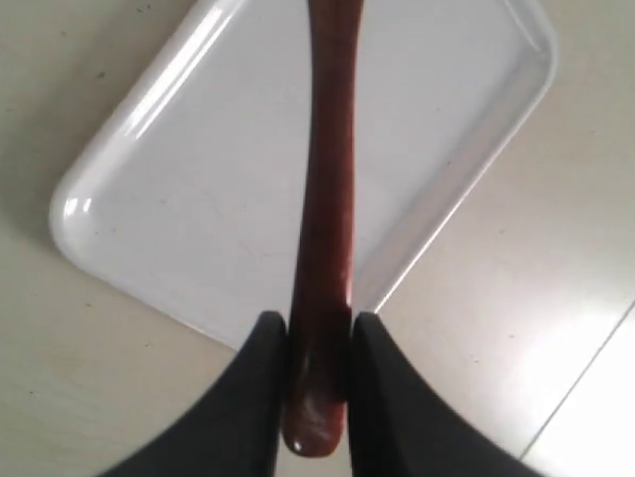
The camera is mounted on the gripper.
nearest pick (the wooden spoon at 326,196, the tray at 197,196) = the wooden spoon
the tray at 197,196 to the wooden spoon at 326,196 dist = 6.6 inches
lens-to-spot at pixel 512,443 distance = 18.8 inches
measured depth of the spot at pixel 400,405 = 3.3 inches
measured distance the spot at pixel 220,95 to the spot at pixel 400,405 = 8.0 inches
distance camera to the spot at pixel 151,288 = 10.7 inches
